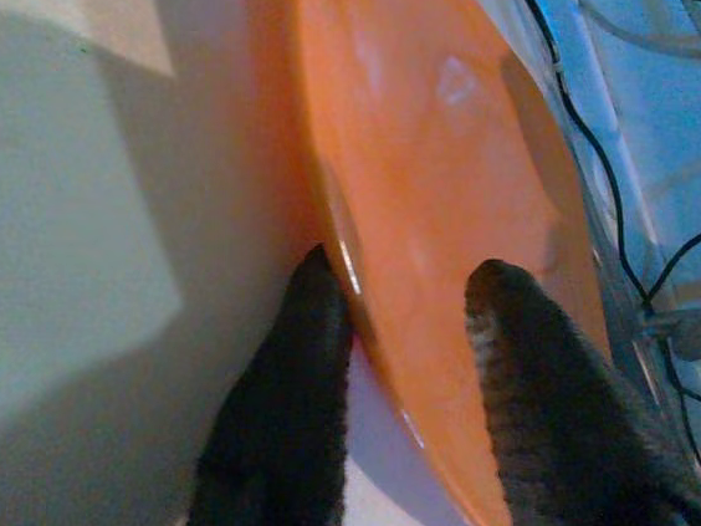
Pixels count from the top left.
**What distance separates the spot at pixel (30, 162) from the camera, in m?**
0.073 meters

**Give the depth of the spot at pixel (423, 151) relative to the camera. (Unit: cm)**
15.8 centimeters

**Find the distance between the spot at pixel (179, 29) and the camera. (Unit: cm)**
9.8 centimeters

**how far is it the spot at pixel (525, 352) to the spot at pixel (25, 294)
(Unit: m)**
0.070 meters

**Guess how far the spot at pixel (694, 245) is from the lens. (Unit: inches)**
18.2 inches

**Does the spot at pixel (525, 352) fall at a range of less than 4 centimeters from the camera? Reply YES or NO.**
NO

